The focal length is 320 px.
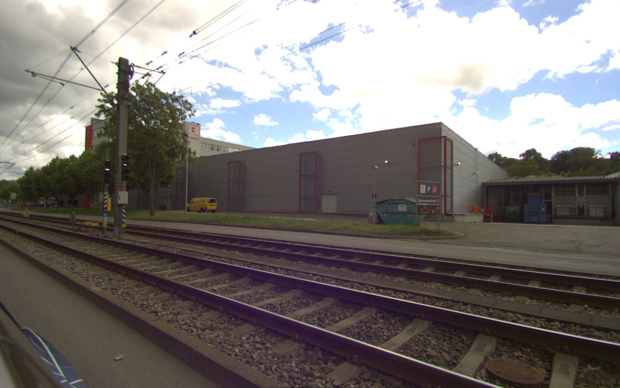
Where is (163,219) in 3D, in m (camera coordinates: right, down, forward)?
(-14.70, 2.65, 33.46)

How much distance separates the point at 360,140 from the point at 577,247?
25.6 meters

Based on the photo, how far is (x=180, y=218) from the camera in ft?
106

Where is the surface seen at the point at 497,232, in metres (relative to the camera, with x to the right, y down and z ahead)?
(11.93, 2.39, 20.05)

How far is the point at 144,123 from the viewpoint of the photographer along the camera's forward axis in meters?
37.5

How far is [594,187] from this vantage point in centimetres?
4694

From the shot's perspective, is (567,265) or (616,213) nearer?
(567,265)

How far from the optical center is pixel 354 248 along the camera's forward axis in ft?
37.1

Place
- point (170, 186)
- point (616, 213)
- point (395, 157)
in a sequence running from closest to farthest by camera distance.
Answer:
point (395, 157) < point (616, 213) < point (170, 186)

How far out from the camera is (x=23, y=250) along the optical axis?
9.39 m

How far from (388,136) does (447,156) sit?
21.6 ft

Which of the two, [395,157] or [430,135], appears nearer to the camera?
[430,135]

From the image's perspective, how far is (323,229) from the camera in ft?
64.1

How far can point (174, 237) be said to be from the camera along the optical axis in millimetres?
15169

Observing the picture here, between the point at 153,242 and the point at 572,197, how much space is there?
177 ft

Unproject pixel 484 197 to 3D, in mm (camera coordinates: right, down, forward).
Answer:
(27505, 671, 49509)

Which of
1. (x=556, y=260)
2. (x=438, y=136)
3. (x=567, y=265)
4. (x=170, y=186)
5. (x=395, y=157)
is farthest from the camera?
(x=170, y=186)

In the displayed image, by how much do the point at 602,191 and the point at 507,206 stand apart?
1441 centimetres

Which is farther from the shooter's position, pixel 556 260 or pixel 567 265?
pixel 556 260

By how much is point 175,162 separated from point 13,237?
26875 mm

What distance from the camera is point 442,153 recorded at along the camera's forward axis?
104ft

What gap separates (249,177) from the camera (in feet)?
159

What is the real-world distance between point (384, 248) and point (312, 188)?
96.5 feet
